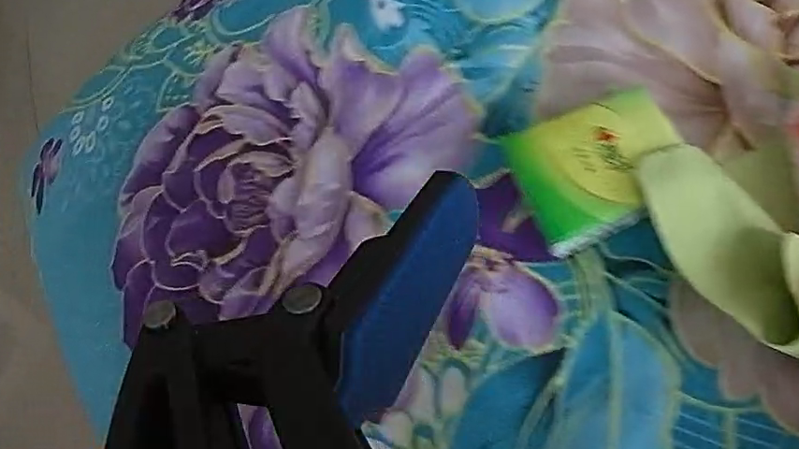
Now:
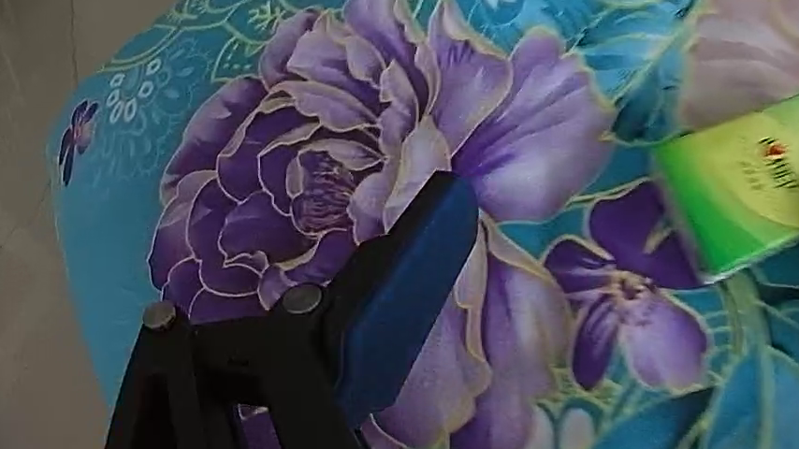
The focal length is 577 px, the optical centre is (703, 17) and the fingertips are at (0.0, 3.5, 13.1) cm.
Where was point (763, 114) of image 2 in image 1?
[600, 106]
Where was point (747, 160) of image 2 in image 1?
[580, 146]
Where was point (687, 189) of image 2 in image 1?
[529, 173]
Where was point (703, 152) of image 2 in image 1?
[542, 141]
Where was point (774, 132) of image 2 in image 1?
[606, 120]
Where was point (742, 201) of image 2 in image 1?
[576, 181]
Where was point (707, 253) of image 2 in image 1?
[548, 228]
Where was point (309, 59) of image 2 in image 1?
[234, 86]
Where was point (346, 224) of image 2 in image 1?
[266, 222]
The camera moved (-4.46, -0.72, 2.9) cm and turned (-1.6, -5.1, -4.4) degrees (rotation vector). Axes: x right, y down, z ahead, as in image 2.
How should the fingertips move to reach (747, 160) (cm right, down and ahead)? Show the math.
Same point in image 1: (580, 146)
Lens distortion: small
Corrected for the turn = (580, 146) rotated by (1.6, 5.1, 4.4) degrees = (625, 120)
Parallax in x = 625 − 747 = -122 px
Pixels from centre = 625 − 703 = -78 px
Depth = (focal length × move right − pixels from centre × move ahead) / parallax = (577 × (-4.46) − (-78) × 2.9) / (-122) = (-2573.42 − (-226.2)) / (-122) = -2347.22 / (-122) = 19.2 cm
Right of the camera = (x − centre x) × depth / focal length = (747 − 703) × 19.2 / 577 = 1.5 cm
Down from the camera = (y − centre y) × depth / focal length = (160 − 17) × 19.2 / 577 = 4.8 cm
Offset = (right, down, depth) − fingertips = (1.5, 4.8, 19.2) − (0.0, 3.5, 13.1) = (1.5, 1.3, 6.1) cm
Between the fingers? no
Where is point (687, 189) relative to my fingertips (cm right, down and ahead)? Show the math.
Same point in image 1: (529, 173)
Lens distortion: too large to triangulate
Depth ≈ 17.6 cm
Right of the camera ≈ -0.5 cm
Down from the camera ≈ 5.4 cm
Offset = (right, down, depth) − fingertips = (-0.5, 5.4, 17.6) − (0.0, 3.5, 13.1) = (-0.5, 1.9, 4.5) cm
Between the fingers? no
